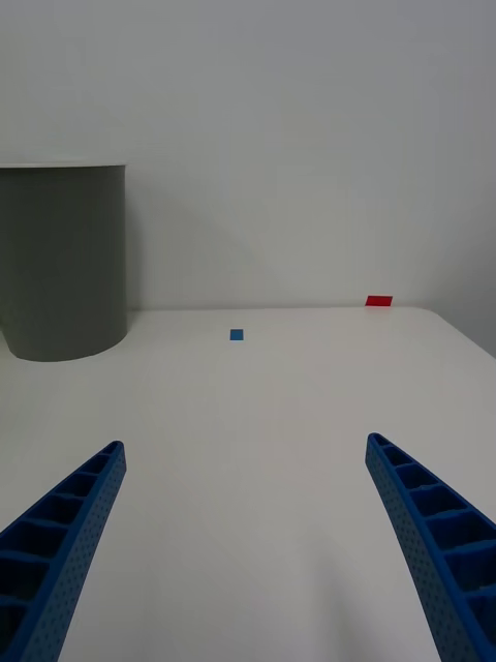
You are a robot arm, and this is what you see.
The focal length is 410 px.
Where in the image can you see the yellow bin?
No yellow bin in view.
Please identify which of the spot at pixel (x=229, y=93) and the spot at pixel (x=349, y=265) is nearest the camera.
The spot at pixel (x=229, y=93).
Find the gray bin. Give the pixel, then the depth in mm.
(x=61, y=269), 480 mm
Which is nearer to the camera, would you say: the spot at pixel (x=69, y=36) or the spot at pixel (x=285, y=536)?
The spot at pixel (x=285, y=536).
